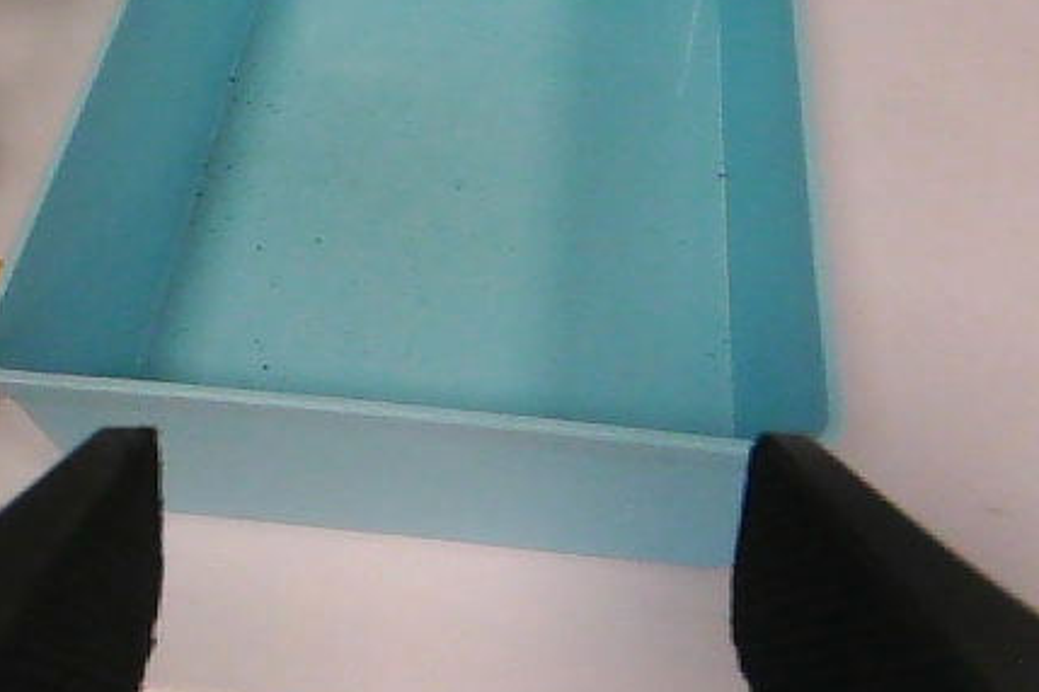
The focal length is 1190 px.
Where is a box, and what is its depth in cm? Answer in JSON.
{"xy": [420, 218], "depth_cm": 48.1}
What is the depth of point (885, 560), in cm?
8.8
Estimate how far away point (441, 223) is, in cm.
48.0
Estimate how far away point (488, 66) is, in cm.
53.6
